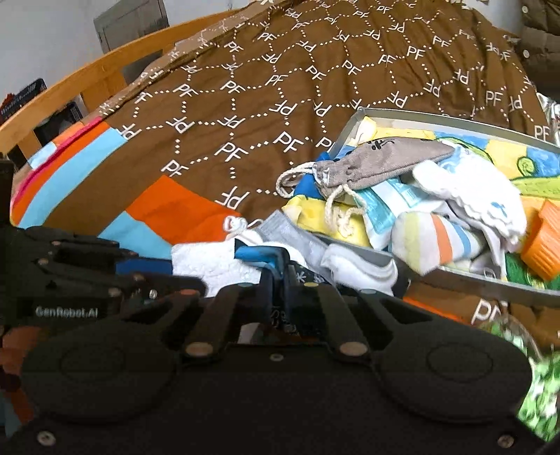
Q1. In terms of distance from the camera, by what margin does the spot at [473, 115] exceed the spot at [118, 329]? No need to be exact. Reply in plain English.
A1. The additional distance from the camera to the spot at [473, 115], beyond the spot at [118, 329], is 25cm.

Q2. What's the depth of the spot at [96, 226] in this frame? No need to be exact. Reply in plain English.
A2. From the lens, the spot at [96, 226] is about 24cm away.

Q3. What's the depth of the spot at [214, 214] in this frame? No need to be exact. Reply in plain English.
A3. From the look of it, the spot at [214, 214] is 26cm from the camera.

Q4. How far does the camera sit from the spot at [396, 335]? No need to be exact. Reply in plain English.
A4. From the viewpoint of this photo, the spot at [396, 335] is 6cm away.

Q5. Say whether the spot at [277, 367] is located less than 10cm from the camera that shot this. (yes/no)
A5. Yes

Q6. what is distance of the spot at [222, 375] to the camera
No need to be exact. Reply in plain English.
A6. From the lens, the spot at [222, 375] is about 5cm away.

